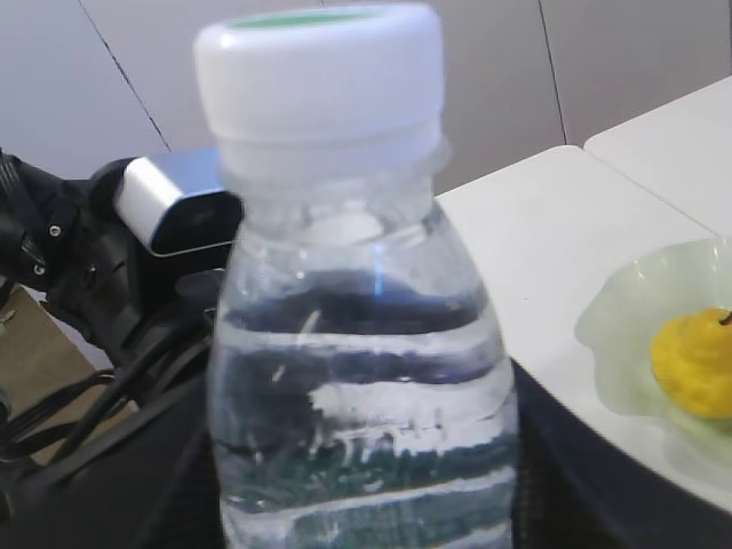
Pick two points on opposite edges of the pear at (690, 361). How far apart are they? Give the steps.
Physical size ≈ 7.1 cm
Opposite edges: (690, 313), (690, 414)
Size in the image = 414 - 313 = 101 px
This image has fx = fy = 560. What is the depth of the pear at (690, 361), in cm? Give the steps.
Distance = focal length * physical size / size in the image = 560 * 7.1 / 101 = 39.4 cm
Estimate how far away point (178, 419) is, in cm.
9.0
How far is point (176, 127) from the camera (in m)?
1.068
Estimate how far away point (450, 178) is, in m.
1.257
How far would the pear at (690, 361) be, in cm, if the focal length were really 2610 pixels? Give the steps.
Distance = focal length * physical size / size in the image = 2610 * 7.1 / 101 = 183.5 cm
